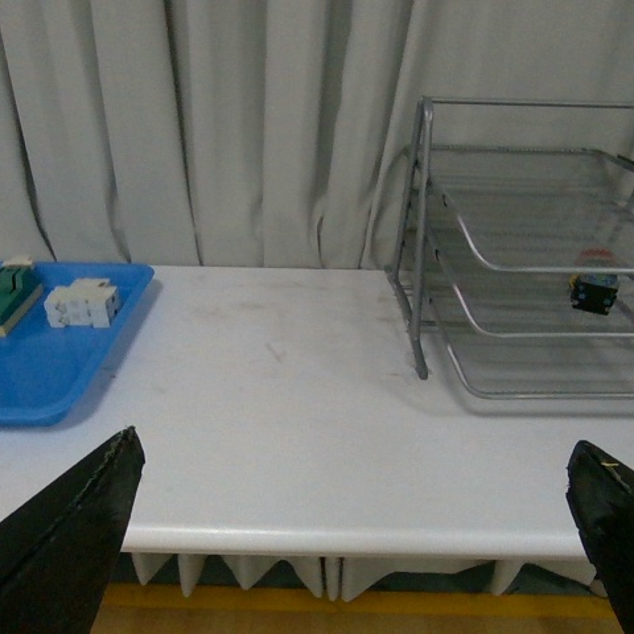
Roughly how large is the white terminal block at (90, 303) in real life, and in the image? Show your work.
True size ≈ 8.5 cm
Endpoints: (44, 303), (119, 303)
Size in pixels = 119 - 44 = 75 px
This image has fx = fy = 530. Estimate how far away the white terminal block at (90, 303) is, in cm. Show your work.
Depth = focal length * true size / size in pixels = 530 * 8.5 / 75 = 60.1 cm
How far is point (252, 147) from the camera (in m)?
0.670
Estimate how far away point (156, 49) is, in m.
0.594
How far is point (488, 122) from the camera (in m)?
0.632
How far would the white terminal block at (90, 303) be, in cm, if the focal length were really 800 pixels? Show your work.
Depth = focal length * true size / size in pixels = 800 * 8.5 / 75 = 90.7 cm
